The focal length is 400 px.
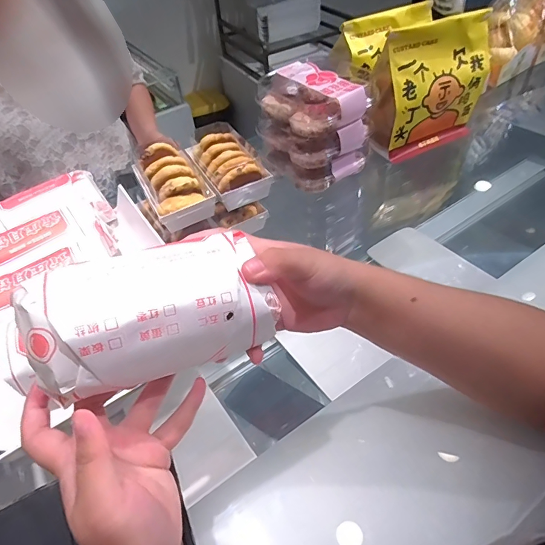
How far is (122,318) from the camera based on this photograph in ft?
0.741

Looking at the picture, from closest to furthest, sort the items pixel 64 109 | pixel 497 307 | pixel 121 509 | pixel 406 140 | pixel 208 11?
pixel 121 509 < pixel 497 307 < pixel 406 140 < pixel 64 109 < pixel 208 11

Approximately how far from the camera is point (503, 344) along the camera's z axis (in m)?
0.320

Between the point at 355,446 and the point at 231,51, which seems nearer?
the point at 355,446

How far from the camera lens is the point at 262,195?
21.11 inches

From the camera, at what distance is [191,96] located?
235.5cm

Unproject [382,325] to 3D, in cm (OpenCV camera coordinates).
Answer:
(8.9, 4.3, 32.6)

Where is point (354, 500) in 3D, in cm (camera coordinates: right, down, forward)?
(7.1, 19.6, 34.8)

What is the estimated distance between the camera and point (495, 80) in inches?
30.97

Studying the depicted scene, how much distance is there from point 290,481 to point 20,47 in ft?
2.544

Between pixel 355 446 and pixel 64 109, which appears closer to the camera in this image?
pixel 355 446

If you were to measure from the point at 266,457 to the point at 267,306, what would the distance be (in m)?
0.196

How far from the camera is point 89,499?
212 millimetres

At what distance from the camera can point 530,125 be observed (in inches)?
40.07

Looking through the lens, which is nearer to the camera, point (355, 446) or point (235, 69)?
point (355, 446)

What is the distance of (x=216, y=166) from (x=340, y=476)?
38.3 centimetres

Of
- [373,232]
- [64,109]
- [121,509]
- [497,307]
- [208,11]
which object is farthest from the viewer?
[208,11]

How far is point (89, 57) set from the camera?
2.494 feet

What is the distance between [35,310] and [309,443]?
276 millimetres

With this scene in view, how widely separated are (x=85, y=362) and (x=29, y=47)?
2.284ft

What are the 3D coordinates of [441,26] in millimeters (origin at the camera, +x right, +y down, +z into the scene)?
(245, -357, 587)

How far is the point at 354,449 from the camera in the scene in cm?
37.4

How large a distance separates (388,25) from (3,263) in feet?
2.171
